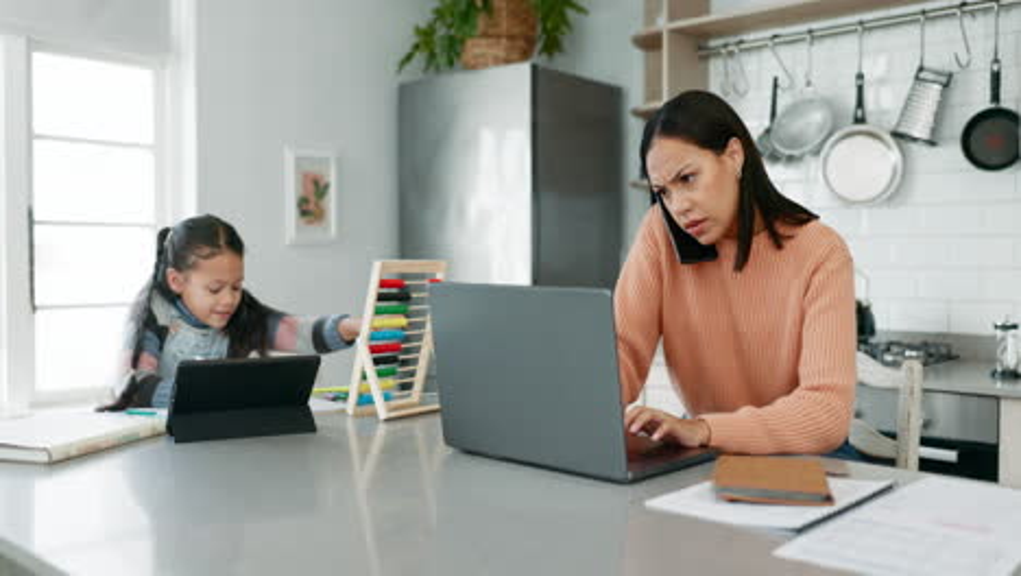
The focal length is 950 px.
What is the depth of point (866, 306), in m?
3.031
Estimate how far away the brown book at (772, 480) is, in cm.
113.2
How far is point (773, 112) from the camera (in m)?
3.431
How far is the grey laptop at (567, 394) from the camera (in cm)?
132.8
